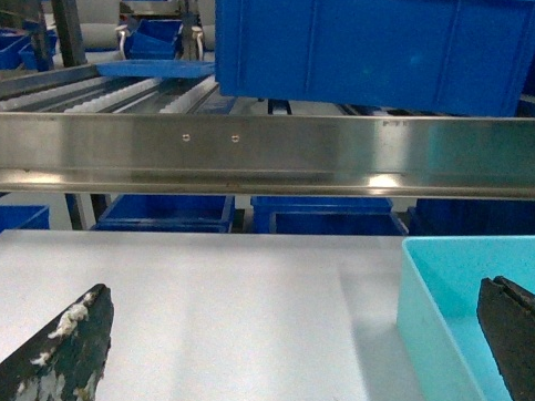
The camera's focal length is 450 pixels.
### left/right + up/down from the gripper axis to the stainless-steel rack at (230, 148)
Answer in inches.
The gripper should go 1.7 inches left and 5.8 inches down.

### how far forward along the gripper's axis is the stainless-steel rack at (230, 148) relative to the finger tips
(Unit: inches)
The stainless-steel rack at (230, 148): 16.0 inches.

